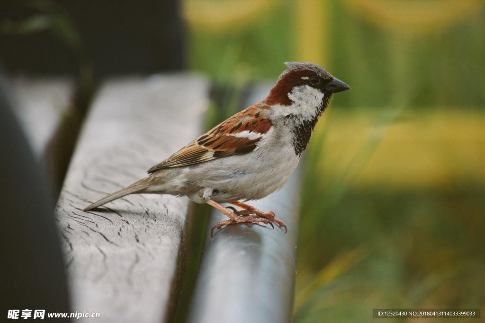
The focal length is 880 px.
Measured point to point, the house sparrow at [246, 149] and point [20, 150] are 13.4 centimetres apart.
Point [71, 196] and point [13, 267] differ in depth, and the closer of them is point [13, 267].
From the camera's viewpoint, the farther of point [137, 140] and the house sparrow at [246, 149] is point [137, 140].
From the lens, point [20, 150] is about 37.2 centimetres away.
